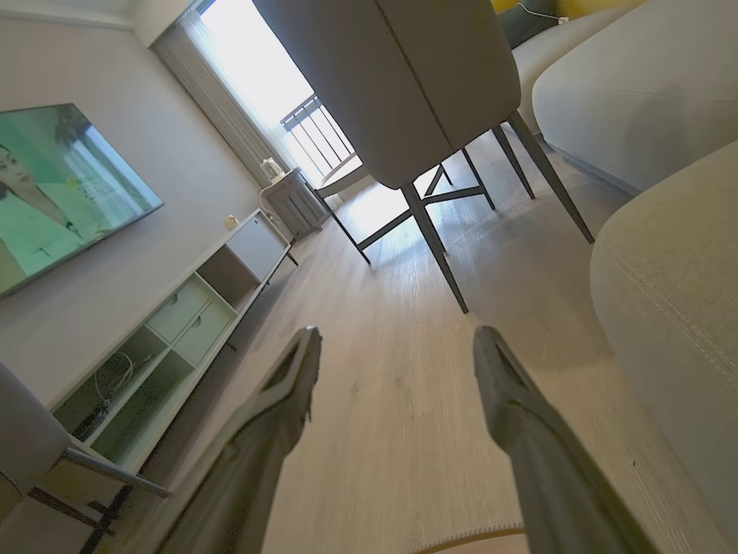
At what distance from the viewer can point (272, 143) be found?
3813 mm

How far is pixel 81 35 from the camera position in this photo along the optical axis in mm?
2951

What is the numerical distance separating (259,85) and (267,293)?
2.15 metres

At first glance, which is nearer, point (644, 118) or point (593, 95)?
point (644, 118)

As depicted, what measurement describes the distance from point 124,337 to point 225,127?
2.74m

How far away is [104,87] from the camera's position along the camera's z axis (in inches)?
113.56

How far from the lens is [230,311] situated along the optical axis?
2153mm

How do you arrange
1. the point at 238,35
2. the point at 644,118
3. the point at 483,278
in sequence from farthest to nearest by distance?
1. the point at 238,35
2. the point at 483,278
3. the point at 644,118

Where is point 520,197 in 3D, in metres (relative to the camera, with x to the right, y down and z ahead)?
(0.604, -0.317, 1.471)

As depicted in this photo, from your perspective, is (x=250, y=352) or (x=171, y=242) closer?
(x=250, y=352)

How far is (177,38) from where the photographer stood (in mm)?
3494

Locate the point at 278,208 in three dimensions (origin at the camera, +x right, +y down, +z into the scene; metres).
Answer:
(-0.899, -0.689, 3.858)

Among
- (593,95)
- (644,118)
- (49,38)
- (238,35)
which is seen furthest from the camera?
(238,35)

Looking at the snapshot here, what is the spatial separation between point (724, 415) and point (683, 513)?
327mm

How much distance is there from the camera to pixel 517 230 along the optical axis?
1.28m

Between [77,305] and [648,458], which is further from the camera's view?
[77,305]

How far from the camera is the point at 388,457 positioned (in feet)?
2.85

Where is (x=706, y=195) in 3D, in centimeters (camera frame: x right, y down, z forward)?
(32.9, -8.0, 34.2)

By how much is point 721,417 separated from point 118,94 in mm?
3785

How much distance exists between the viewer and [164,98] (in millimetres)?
3441

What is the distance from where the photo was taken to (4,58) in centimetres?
230.5

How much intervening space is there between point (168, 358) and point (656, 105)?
77.10 inches

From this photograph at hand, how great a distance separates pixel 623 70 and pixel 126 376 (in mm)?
2121
